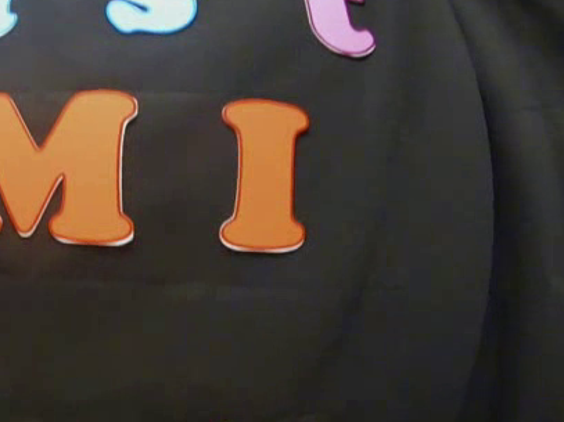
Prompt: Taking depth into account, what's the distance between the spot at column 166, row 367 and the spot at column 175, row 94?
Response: About 0.577 m.

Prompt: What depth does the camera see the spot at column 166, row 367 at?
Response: About 0.767 m.

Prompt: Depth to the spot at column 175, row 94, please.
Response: About 0.812 m.

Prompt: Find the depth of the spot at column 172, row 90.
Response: About 0.813 m.

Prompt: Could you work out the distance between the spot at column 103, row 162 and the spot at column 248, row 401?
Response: About 0.584 m.

